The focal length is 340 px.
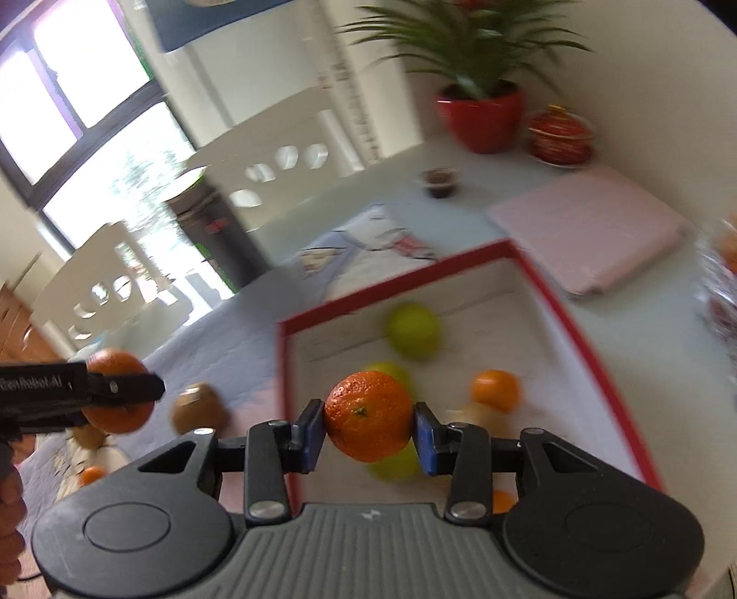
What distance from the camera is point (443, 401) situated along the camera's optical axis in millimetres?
274

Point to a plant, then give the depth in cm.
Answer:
(477,50), 35.1 cm

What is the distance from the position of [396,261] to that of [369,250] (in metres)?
0.039

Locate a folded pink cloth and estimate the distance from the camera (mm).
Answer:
[594,230], 338 mm

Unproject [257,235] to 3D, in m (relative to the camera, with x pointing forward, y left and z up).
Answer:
(0.578, 0.199, 0.162)

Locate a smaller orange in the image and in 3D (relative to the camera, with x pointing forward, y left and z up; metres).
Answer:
[368,422], at (0.117, 0.000, -0.034)

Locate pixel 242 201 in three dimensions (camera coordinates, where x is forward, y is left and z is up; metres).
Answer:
(0.643, 0.262, 0.257)

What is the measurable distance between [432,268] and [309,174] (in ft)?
1.672

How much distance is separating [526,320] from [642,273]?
0.175m

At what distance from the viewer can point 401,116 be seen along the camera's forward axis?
0.615 meters

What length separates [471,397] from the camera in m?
0.246

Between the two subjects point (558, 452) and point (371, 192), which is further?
point (371, 192)

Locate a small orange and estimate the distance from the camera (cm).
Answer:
(495, 390), 22.9 cm

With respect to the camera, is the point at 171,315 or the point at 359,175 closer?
the point at 171,315

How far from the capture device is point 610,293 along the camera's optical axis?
0.298 m

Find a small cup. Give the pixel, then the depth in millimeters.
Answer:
(439,182), 464 millimeters

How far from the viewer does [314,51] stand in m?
0.621

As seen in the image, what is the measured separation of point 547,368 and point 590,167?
1.213 ft

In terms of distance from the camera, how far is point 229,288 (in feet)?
1.516

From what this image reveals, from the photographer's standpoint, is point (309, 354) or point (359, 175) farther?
point (359, 175)

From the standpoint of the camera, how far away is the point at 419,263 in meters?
0.365

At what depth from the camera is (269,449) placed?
8.0 cm

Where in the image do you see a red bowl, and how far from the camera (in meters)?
[559, 138], 0.386 meters
